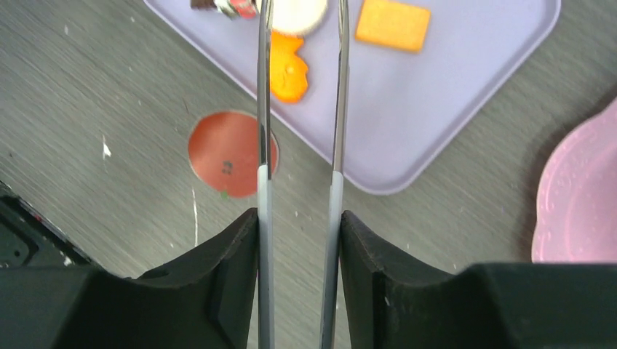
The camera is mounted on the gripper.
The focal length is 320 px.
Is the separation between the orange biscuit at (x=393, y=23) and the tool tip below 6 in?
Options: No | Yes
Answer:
No
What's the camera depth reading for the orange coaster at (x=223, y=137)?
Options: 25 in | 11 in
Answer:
11 in
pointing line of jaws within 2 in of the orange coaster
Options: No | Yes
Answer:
No
